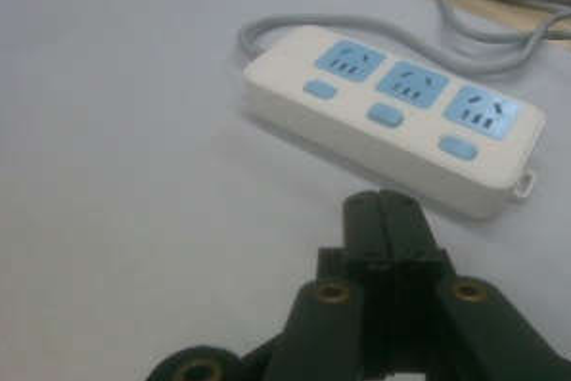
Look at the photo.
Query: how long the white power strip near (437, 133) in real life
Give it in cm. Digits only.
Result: 18
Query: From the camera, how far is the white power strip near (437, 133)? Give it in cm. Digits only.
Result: 22
